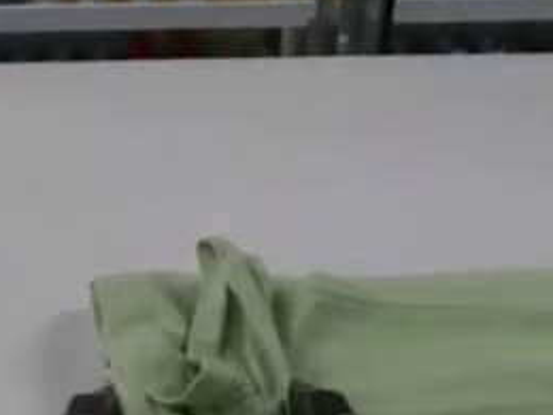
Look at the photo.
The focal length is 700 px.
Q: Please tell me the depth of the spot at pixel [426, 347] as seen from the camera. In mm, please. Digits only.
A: 278
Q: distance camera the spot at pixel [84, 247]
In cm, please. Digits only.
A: 32.4
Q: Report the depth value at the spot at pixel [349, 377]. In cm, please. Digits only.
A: 26.5
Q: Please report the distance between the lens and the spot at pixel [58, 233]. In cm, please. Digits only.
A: 33.3
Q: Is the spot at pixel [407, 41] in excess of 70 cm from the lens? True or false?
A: True.
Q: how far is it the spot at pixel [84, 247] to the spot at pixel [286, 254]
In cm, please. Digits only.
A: 9.5
